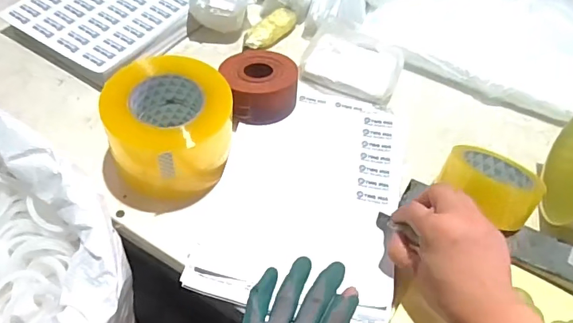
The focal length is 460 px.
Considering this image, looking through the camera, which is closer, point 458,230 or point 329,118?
point 458,230

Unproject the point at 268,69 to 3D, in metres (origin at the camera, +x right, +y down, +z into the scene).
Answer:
(-0.024, -0.116, 0.583)

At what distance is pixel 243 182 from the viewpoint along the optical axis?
0.538 meters

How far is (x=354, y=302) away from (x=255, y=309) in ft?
0.315

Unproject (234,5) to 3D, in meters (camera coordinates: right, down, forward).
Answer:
(-0.074, -0.219, 0.652)

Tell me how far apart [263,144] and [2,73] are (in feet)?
1.204

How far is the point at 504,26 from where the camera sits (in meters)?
0.698

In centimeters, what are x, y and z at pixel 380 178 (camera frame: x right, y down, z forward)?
(11.0, 2.0, 54.5)

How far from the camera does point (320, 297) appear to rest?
424 mm

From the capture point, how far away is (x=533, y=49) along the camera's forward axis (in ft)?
2.257

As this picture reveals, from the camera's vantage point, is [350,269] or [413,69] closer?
[350,269]

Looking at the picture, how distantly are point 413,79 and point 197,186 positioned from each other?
365 millimetres

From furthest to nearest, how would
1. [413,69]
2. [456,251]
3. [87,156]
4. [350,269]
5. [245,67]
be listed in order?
[413,69]
[245,67]
[87,156]
[350,269]
[456,251]

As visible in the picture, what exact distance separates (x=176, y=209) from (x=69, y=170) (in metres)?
0.128

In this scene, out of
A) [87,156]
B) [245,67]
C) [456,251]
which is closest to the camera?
[456,251]

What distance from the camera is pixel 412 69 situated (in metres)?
0.689

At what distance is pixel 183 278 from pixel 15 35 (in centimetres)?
46.1

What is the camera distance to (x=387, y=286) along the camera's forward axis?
457 millimetres

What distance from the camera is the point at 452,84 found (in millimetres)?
686

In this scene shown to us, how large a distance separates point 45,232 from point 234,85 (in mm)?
271

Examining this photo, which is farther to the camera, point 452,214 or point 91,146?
point 91,146

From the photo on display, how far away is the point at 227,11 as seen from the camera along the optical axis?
2.139 feet

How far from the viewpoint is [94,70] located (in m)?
0.588
